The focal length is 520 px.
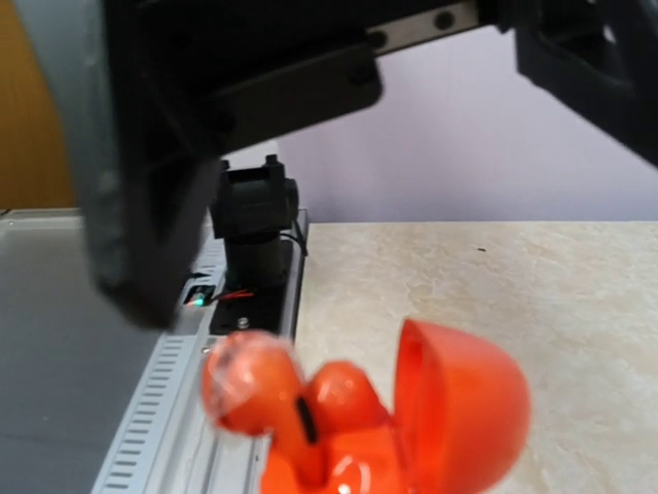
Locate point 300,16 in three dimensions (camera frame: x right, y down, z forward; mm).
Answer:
(-6, -57, 125)

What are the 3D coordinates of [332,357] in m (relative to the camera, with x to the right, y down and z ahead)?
(0.008, 0.101, 0.473)

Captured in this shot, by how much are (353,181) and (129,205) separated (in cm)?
69.4

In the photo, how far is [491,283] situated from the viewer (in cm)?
57.8

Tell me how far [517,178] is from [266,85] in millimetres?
695

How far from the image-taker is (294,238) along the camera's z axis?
65.5 centimetres

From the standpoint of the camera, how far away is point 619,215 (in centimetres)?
77.5

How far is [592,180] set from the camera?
0.749m

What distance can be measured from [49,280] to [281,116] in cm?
58.2

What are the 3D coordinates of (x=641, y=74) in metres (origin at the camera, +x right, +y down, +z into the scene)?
(0.050, -0.027, 0.073)

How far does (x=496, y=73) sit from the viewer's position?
0.681 metres

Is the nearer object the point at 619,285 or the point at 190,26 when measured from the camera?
the point at 190,26

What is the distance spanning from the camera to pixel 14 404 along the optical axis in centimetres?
41.4

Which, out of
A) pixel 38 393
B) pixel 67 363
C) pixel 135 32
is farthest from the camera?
pixel 67 363

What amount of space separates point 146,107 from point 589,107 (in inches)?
3.58

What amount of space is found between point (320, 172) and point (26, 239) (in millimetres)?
449

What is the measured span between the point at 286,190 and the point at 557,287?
0.324 meters

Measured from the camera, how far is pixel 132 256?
0.235 feet

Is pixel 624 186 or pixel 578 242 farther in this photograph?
pixel 624 186

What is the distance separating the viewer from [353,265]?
2.058 feet

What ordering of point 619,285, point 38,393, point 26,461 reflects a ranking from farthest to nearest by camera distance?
point 619,285
point 38,393
point 26,461

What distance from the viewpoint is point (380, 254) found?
64.9cm

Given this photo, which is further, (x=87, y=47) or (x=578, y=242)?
(x=578, y=242)
